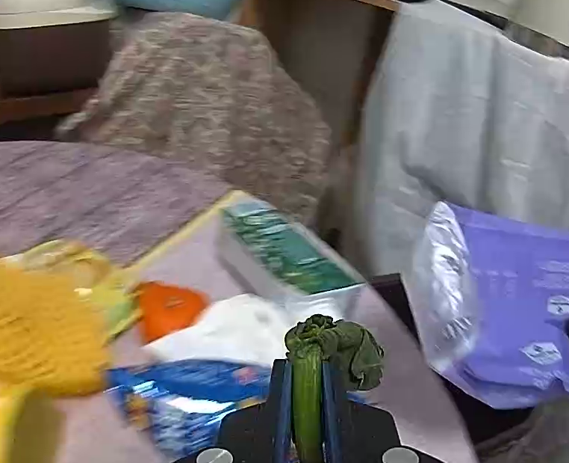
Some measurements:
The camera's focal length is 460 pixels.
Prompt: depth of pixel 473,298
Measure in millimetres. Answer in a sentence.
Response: The estimated depth of pixel 473,298 from the camera is 217 millimetres.

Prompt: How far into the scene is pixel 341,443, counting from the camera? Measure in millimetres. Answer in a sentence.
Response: From the viewpoint of this photo, pixel 341,443 is 81 millimetres away.

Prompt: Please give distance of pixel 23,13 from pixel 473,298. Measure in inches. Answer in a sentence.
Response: From pixel 23,13 to pixel 473,298 it is 28.8 inches.

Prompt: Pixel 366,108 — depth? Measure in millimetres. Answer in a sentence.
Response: Looking through the camera, pixel 366,108 is about 819 millimetres away.

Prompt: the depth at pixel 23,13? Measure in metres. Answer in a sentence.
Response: The range from the camera to pixel 23,13 is 0.579 metres.

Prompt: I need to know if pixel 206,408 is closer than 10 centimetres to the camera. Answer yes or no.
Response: No.

